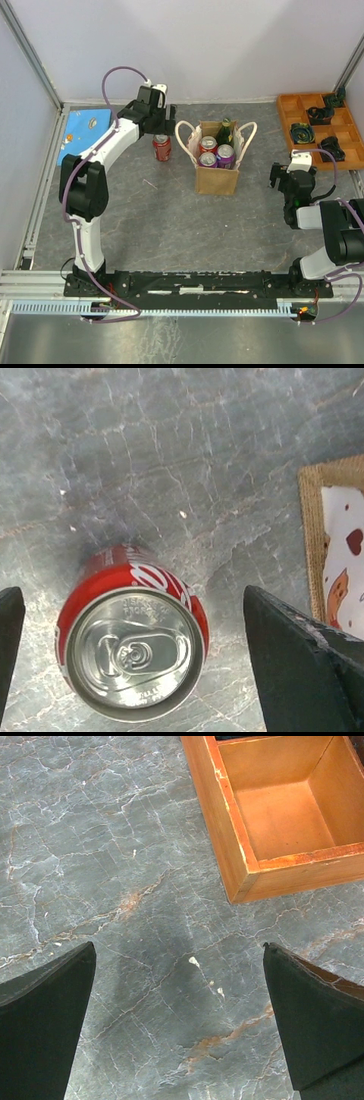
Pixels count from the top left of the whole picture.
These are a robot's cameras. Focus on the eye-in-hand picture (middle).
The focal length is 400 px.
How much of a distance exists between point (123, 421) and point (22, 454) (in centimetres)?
6.7

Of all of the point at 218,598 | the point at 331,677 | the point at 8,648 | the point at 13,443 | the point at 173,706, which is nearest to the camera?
the point at 331,677

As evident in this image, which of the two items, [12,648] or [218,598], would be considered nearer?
[12,648]

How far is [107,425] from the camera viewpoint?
0.249m

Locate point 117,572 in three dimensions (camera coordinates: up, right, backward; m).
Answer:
(-0.009, -0.027, -0.161)

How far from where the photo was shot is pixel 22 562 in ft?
0.817

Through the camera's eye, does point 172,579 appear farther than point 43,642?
No

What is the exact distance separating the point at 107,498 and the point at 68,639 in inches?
4.97

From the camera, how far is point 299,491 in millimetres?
277

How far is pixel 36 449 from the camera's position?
0.795ft

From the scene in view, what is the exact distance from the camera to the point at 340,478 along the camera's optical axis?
0.253 meters

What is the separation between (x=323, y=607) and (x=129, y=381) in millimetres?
200

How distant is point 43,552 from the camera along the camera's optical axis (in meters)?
0.251

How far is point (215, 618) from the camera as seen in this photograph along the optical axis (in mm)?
278

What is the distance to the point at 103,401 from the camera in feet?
0.810

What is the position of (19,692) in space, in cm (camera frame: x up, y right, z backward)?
(-9.6, -10.9, -25.8)

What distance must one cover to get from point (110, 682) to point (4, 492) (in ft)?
0.494

